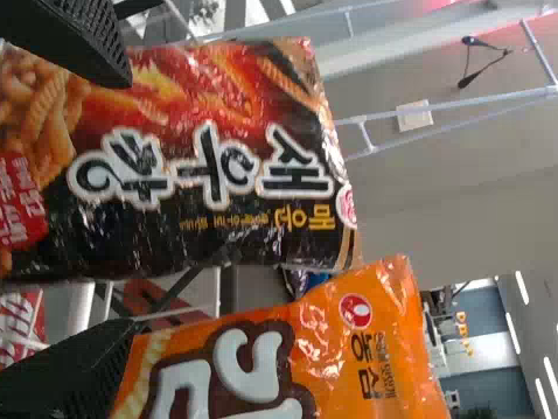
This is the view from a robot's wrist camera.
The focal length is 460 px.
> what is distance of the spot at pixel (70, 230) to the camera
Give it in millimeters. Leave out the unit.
224
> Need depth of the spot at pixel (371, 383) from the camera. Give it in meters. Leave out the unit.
0.171
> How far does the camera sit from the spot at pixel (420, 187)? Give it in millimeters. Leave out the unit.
1466
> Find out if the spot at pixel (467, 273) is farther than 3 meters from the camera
nope
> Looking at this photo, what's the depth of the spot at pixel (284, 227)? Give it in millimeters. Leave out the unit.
249
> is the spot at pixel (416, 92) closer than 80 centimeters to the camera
nope
